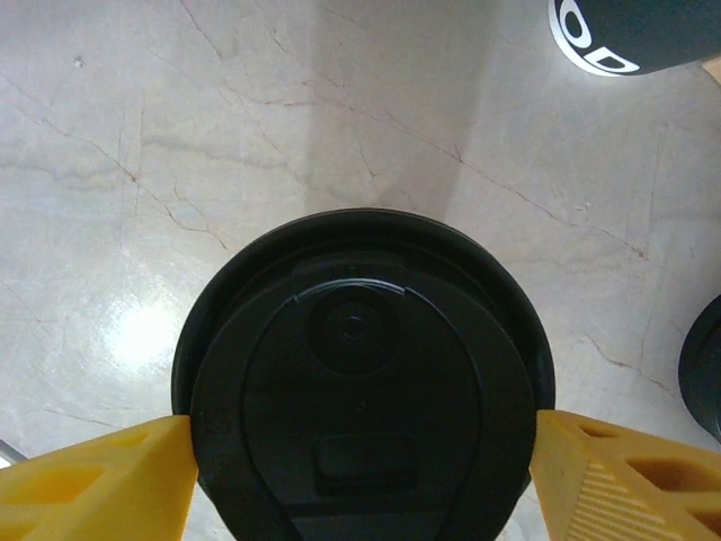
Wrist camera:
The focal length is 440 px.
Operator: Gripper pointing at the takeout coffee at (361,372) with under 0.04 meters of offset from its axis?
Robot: yes
